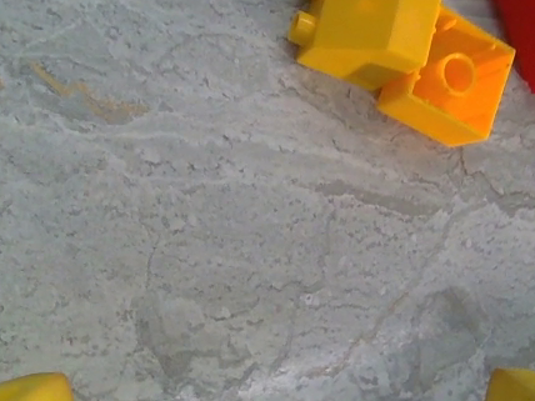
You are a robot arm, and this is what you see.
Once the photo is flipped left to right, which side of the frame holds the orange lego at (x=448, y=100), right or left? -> Left
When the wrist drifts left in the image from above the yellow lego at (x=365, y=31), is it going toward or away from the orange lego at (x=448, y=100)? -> Away from
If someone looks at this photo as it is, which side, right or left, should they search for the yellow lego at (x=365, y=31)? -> Right
